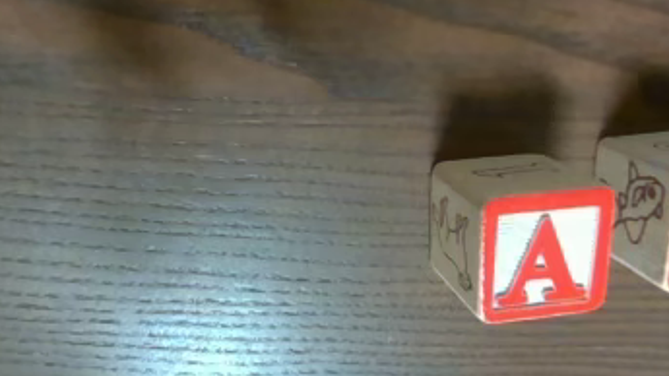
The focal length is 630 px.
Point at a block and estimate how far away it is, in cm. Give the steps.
Location: (522, 214)
Opposite edges: (431, 239), (611, 239)
Size in pixels = 611 − 431 = 180 px
Real size ≈ 4.0 cm
Distance from the camera = focal length × real size ÷ size in pixels = 630 × 4.0 ÷ 180 = 14.0 cm
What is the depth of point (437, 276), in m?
0.166
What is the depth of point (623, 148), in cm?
15.2
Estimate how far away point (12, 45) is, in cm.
13.6
